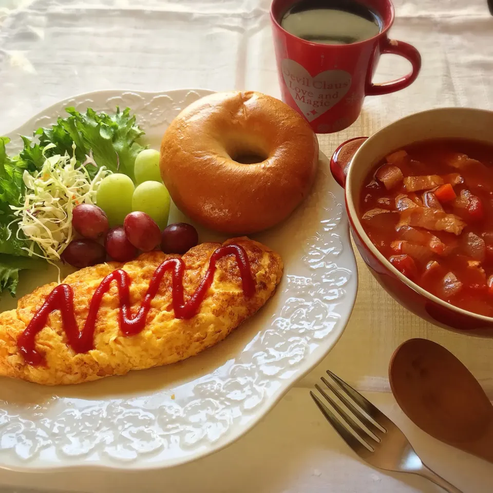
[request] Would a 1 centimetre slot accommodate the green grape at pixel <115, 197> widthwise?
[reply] No.
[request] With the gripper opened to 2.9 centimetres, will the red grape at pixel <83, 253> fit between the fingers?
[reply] Yes.
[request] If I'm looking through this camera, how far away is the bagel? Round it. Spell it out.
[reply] Forty-four centimetres.
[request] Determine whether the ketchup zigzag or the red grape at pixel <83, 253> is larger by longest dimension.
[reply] The ketchup zigzag.
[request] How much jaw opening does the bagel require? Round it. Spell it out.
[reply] Nine centimetres.
